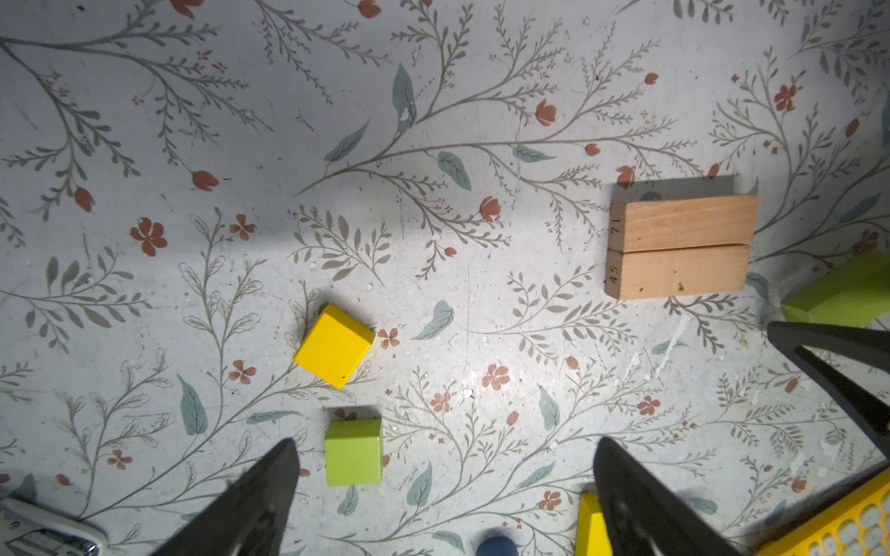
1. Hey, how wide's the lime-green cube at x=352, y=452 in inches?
1.3 in
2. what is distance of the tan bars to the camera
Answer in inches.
6.7 in
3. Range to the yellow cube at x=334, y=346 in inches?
6.4 in
